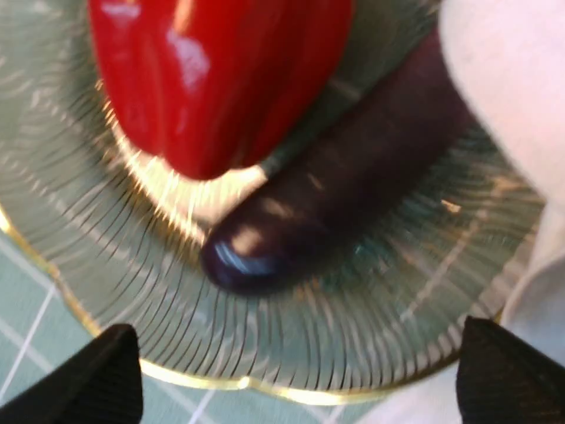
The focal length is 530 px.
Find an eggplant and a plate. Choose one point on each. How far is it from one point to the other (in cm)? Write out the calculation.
Eggplant: pixel (326, 200), depth ≈ 15.8 cm
Plate: pixel (220, 329), depth ≈ 20.1 cm
Offset in the image plane ≈ 5.9 cm
Depth offset = 20.1 - 15.8 = 4.3 cm
Distance = sqrt(offset in the image plane^2 + depth offset^2) = sqrt(5.9^2 + 4.3^2) = 7.3 cm
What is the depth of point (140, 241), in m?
0.212
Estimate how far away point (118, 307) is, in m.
0.202
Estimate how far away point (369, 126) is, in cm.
15.3
